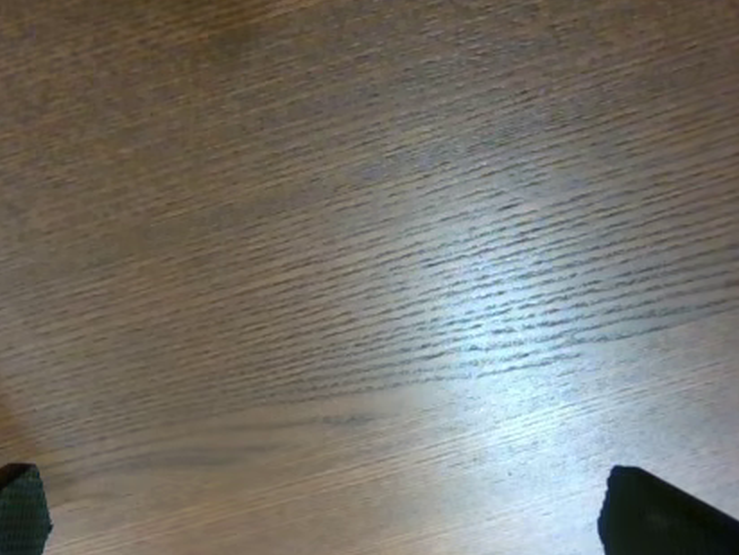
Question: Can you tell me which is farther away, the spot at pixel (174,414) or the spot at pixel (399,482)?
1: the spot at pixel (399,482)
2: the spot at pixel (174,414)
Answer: 1

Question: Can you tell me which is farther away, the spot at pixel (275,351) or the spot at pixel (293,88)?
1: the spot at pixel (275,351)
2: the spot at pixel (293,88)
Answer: 1

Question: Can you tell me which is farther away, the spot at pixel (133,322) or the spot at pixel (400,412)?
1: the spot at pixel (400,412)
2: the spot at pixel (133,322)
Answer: 1

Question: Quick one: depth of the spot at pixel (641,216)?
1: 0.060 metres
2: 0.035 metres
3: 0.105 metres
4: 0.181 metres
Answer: 4

